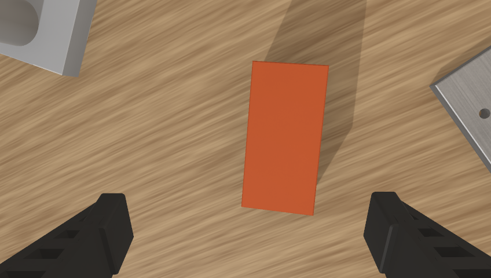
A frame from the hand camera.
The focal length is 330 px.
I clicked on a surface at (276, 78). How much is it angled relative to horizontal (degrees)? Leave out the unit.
0
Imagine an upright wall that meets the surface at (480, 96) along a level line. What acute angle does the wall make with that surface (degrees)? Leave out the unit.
90
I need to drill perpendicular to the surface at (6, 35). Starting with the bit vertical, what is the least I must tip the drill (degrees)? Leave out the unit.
90
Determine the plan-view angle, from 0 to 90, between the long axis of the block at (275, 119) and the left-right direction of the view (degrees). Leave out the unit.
86
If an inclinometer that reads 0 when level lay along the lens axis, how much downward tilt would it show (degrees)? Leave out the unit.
79
